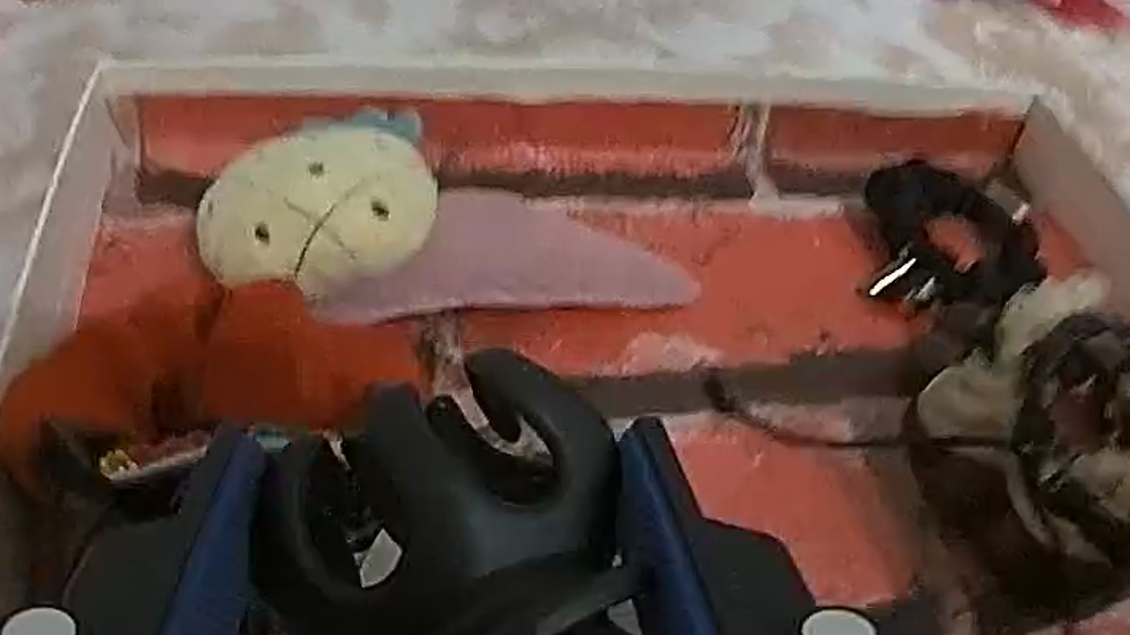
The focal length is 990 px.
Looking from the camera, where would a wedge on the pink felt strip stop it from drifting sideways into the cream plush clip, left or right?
Left.
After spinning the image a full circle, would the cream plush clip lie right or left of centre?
Left.
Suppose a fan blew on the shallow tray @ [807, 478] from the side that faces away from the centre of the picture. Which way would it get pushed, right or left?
Left.
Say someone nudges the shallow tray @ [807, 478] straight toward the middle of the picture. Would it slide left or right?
Left.
